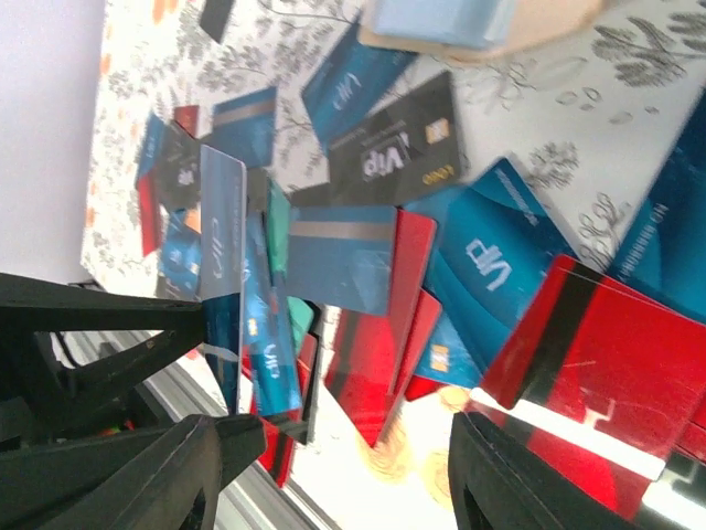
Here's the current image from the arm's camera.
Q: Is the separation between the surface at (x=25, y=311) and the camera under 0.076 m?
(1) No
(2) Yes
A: (1)
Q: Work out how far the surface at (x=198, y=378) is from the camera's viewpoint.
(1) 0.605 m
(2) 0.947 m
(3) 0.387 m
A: (3)
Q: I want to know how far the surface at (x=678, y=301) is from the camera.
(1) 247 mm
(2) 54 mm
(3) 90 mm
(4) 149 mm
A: (4)
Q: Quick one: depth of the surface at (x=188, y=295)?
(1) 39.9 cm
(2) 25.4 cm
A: (1)
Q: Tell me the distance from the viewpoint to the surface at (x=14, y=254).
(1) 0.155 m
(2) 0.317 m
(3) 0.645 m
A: (3)
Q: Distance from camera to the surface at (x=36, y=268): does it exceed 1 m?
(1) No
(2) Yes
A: (1)
